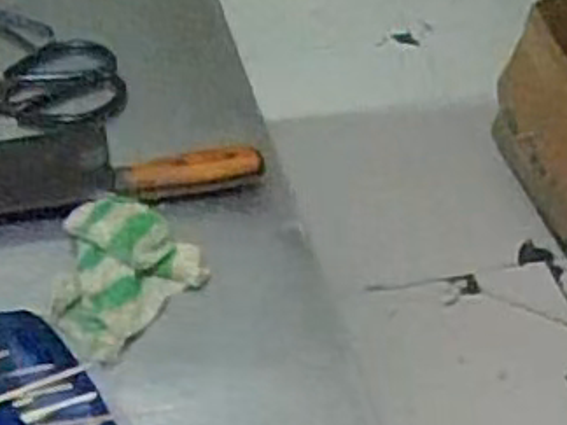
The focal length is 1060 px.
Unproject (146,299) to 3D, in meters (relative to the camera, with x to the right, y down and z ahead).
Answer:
(-0.097, 0.062, 0.750)

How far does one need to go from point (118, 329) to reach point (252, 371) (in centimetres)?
9.9

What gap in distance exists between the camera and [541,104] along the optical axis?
186.6 centimetres

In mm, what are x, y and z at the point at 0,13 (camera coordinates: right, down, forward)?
(-261, -185, 949)

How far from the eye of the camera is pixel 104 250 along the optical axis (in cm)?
75.8

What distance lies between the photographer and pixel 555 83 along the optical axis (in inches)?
73.68

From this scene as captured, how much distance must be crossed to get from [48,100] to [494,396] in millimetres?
980

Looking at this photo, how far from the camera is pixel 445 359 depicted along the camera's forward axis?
1680 millimetres

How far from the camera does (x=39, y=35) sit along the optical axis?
0.948 metres

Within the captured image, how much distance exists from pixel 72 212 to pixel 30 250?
0.044 metres

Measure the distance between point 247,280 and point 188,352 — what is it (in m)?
0.084

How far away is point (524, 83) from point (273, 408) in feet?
4.031

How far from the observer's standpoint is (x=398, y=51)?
235.4 centimetres

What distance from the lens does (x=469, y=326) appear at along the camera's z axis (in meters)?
1.739

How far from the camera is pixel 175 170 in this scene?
80.8cm

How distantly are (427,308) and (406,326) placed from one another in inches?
2.33

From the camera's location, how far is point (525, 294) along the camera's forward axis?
5.875 ft

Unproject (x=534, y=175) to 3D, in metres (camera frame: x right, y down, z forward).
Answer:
(0.419, -0.065, 1.867)
